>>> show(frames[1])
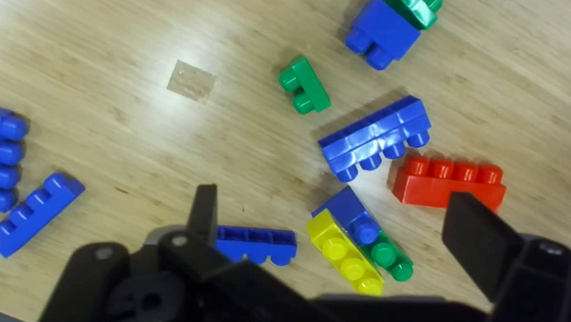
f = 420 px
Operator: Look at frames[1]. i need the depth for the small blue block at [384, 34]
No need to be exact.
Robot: Roughly 469 millimetres
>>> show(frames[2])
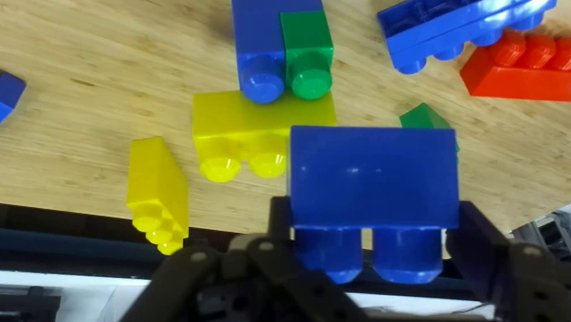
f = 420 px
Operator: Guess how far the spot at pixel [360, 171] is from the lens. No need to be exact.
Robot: Roughly 150 millimetres
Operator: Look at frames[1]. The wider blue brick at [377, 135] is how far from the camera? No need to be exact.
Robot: Roughly 504 millimetres
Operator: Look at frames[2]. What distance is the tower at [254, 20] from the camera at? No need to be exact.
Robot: Roughly 285 millimetres
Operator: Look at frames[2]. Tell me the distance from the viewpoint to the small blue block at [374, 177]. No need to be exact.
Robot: Roughly 150 millimetres
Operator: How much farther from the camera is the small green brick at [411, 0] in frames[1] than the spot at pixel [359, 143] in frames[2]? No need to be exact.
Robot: 308 millimetres
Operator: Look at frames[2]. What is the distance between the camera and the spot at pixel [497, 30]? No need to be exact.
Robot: Roughly 333 millimetres
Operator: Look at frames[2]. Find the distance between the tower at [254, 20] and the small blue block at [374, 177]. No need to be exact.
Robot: Roughly 177 millimetres
